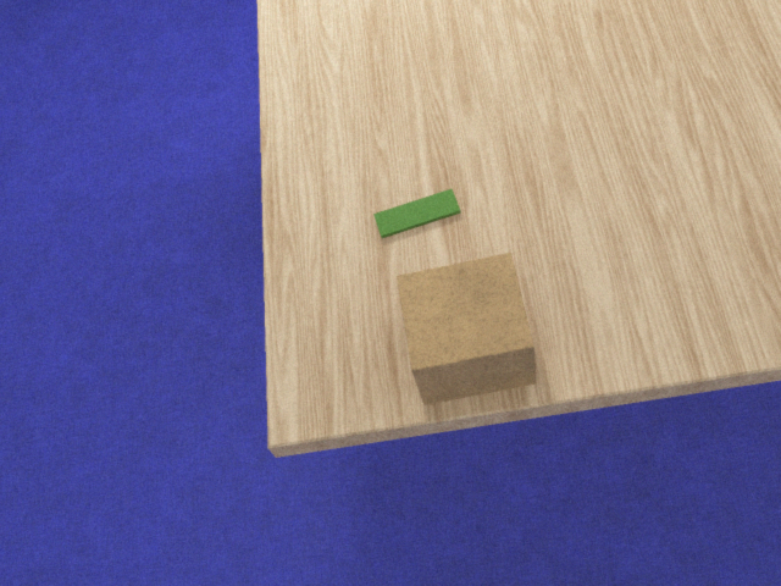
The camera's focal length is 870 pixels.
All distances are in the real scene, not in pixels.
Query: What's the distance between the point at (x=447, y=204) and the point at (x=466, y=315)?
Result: 18.8 cm
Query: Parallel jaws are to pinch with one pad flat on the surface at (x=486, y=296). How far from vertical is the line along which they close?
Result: 0 deg
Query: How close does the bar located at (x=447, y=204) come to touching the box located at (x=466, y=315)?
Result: 9.7 cm
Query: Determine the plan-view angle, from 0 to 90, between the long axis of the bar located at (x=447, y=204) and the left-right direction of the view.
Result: 15 deg
